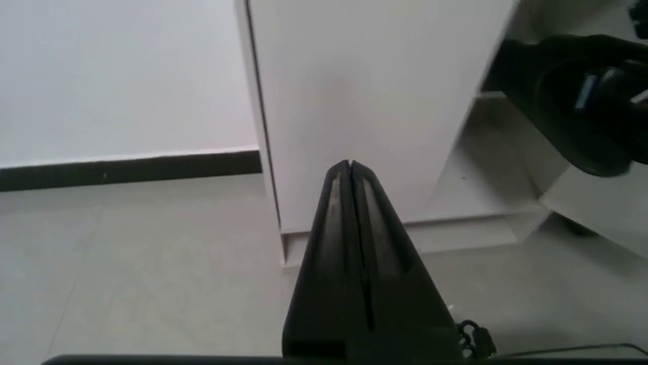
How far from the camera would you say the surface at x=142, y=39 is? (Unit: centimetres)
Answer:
44.2
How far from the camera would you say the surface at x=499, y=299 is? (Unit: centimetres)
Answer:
51.3
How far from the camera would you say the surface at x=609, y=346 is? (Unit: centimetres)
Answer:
47.5
